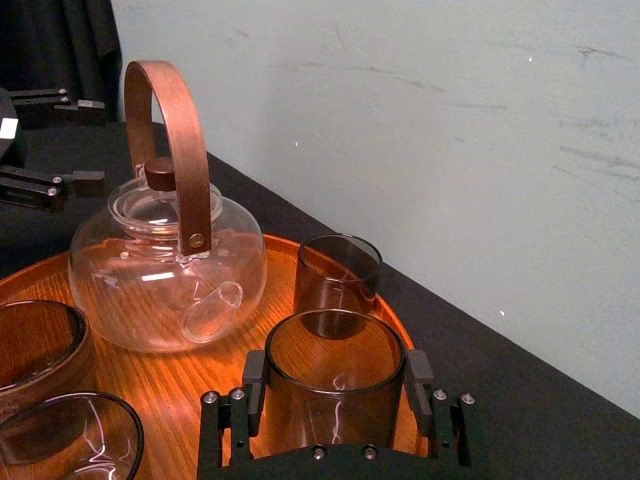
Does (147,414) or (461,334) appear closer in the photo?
(147,414)

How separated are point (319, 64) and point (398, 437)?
14.02 inches

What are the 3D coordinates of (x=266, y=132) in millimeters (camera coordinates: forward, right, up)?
(511, -73, 148)

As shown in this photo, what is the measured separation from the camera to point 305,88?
0.436 meters

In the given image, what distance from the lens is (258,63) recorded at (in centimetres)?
48.4

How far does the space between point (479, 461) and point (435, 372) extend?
0.160 meters

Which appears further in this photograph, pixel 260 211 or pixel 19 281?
pixel 260 211

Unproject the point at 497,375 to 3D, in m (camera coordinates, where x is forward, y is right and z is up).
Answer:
(0.296, 0.132, -0.098)

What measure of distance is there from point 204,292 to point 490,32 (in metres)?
0.271

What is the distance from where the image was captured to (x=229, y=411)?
0.152 meters

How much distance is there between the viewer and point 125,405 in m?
0.176

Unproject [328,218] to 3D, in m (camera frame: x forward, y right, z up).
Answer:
(0.469, 0.007, 0.033)

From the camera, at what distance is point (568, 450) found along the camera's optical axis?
24.8 centimetres

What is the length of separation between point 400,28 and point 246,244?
22.6 cm

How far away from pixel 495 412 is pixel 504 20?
0.896 ft

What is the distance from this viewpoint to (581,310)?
28.9 cm

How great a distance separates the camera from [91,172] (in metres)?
0.255

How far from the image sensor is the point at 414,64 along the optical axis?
33.3 centimetres

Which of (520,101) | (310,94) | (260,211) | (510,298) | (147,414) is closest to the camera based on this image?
(147,414)

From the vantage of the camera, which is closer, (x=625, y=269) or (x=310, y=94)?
(x=625, y=269)

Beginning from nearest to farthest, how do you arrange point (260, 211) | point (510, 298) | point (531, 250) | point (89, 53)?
point (531, 250), point (510, 298), point (260, 211), point (89, 53)

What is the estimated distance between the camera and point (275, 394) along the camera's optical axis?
167 millimetres

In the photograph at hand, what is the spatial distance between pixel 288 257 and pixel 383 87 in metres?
0.184
